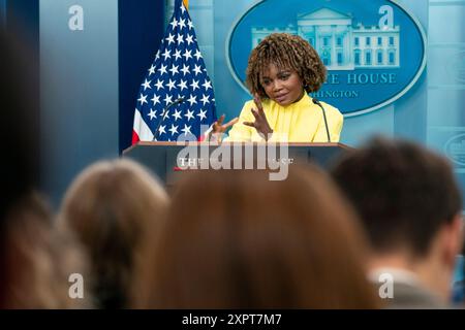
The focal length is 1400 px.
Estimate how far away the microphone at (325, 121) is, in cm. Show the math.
Edges: (314, 98), (330, 142)
True span across the view ≈ 25.8 cm
Span in pixels = √((330 − 314)² + (142 − 98)²) = 47 px
Depth = focal length × true span / span in pixels = 1400 × 25.8 / 47 = 768.5 cm
